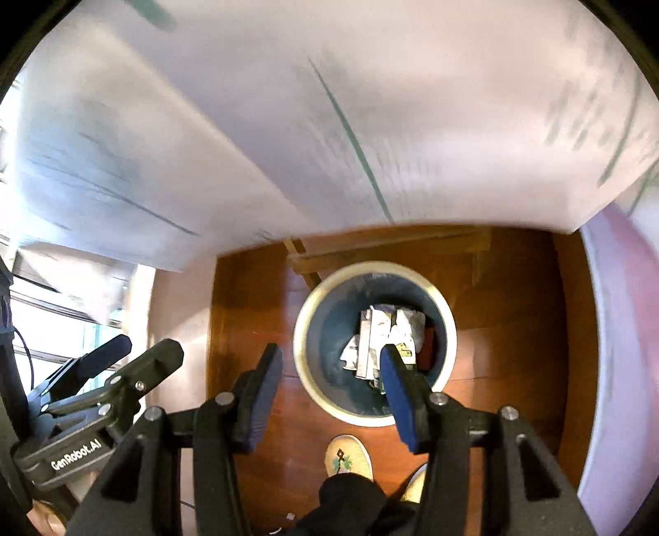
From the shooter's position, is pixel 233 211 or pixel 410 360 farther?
pixel 410 360

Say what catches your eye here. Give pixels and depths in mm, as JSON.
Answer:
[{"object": "bin", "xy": [330, 330], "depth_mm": 472}, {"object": "trash", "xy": [383, 334], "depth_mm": 469}]

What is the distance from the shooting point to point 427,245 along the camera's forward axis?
1.397 ft

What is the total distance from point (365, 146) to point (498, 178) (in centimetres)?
5.7

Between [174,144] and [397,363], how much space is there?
0.392 ft

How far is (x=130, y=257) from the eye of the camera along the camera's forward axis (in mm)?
162

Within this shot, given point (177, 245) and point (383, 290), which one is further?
point (383, 290)

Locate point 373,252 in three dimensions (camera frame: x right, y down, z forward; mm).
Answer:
(80, -58, 464)

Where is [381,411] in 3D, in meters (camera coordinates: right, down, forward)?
(0.077, 0.197, 0.348)

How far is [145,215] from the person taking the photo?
0.106 meters

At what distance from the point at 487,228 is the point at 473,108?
41.3 cm

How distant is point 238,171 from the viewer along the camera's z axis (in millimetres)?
84

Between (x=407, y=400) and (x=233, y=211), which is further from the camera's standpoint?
(x=233, y=211)

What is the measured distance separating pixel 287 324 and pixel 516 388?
1.991 ft

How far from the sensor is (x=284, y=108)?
58mm

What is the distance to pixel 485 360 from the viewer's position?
46.1 centimetres

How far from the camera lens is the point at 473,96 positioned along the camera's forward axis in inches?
1.85

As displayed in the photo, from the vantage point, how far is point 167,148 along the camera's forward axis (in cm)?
6.6
